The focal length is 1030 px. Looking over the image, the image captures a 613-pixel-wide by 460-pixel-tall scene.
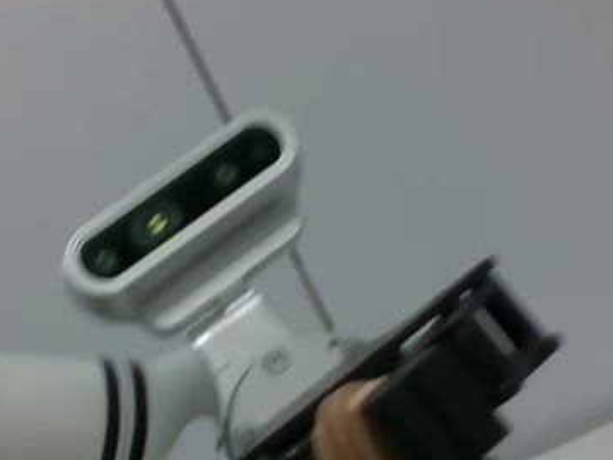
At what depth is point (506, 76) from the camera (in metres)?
0.77

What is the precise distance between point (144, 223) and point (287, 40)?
0.46 m

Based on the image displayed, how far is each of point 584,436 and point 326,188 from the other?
0.27 metres

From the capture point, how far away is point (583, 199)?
2.576ft

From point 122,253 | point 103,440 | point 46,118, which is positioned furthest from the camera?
point 46,118

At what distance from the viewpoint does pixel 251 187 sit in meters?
0.32

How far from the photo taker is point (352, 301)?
787 millimetres

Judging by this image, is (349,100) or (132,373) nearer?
(132,373)

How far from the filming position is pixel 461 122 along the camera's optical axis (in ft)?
2.53

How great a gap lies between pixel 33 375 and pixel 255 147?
0.15 meters

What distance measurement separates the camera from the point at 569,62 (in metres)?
0.77

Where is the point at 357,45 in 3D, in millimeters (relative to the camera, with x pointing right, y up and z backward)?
(37, 134, -757)

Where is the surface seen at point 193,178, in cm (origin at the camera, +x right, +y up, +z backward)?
(-3.5, 1.6, -32.2)

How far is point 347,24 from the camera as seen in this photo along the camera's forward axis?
2.474ft

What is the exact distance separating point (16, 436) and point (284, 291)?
1.330ft

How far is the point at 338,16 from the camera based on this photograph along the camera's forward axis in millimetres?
753

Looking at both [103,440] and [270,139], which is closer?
[270,139]

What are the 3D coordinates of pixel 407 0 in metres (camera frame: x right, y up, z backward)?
(0.073, 0.165, -0.754)

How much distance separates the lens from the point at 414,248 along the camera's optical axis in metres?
0.78

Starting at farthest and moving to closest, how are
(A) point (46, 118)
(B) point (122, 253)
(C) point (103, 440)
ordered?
(A) point (46, 118), (C) point (103, 440), (B) point (122, 253)

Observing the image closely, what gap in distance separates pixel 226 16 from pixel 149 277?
0.46 meters

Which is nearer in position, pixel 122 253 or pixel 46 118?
pixel 122 253
